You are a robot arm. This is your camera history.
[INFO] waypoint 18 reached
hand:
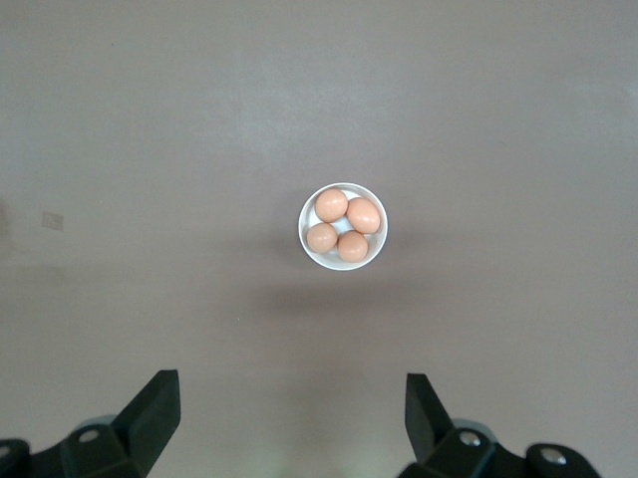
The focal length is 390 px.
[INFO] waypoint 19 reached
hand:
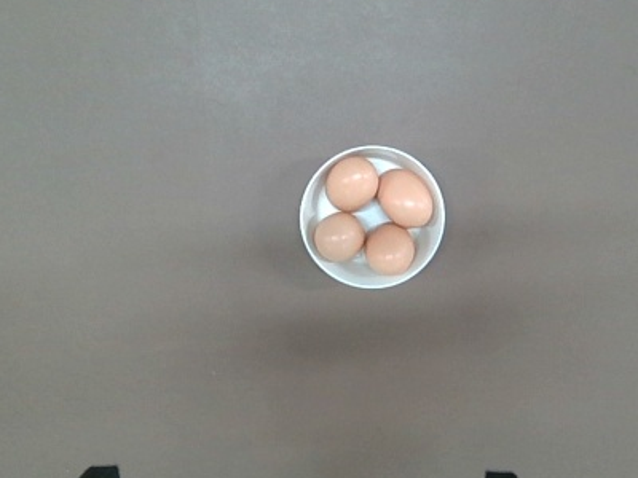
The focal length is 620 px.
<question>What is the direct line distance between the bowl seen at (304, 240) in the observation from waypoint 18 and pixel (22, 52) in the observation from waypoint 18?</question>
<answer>452 millimetres</answer>
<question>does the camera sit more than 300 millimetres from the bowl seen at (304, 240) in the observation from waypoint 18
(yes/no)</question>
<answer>yes</answer>
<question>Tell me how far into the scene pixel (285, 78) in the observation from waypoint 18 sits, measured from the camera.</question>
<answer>523 millimetres</answer>
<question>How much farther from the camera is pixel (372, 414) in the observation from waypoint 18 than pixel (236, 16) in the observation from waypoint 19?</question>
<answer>100 millimetres</answer>
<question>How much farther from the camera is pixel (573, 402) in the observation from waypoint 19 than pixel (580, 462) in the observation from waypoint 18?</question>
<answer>488 millimetres</answer>
